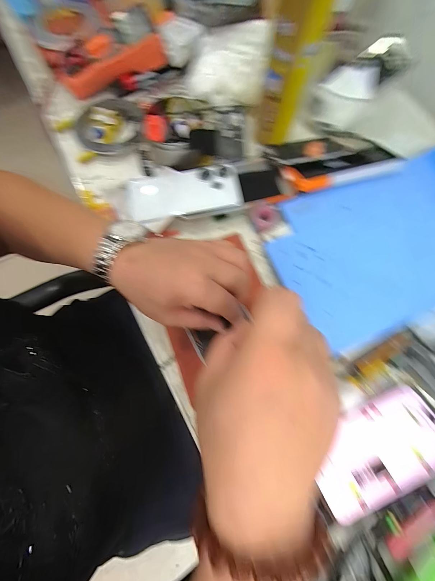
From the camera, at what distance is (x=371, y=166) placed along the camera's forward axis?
36.0 centimetres

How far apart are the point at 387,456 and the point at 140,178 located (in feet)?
1.601

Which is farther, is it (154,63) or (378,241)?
(154,63)

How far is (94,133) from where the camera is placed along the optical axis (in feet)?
1.335

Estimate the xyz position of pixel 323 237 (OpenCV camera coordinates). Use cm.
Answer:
(14.8, -7.5, 34.4)

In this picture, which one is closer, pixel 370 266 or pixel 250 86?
pixel 370 266

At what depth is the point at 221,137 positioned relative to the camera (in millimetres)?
377

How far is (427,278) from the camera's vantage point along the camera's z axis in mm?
344

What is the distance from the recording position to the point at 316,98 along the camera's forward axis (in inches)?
15.78

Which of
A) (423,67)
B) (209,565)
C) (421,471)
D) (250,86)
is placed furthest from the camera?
(423,67)

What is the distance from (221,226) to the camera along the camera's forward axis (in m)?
0.378

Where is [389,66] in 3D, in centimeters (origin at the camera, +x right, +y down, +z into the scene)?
(26.0, -34.0, 37.0)

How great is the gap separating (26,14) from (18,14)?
31 millimetres

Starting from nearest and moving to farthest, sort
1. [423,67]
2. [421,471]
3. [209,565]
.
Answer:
[209,565] → [421,471] → [423,67]

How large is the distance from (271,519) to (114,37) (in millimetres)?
654

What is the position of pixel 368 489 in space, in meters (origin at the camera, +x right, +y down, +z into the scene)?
(0.159, 0.209, 0.257)

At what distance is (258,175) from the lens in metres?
0.377

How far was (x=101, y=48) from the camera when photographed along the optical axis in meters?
0.395

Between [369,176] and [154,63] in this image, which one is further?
[154,63]

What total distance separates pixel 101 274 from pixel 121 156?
25.5 cm

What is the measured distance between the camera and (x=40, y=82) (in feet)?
1.532

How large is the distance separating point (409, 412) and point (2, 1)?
1.039 m

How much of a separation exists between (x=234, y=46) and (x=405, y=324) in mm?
498
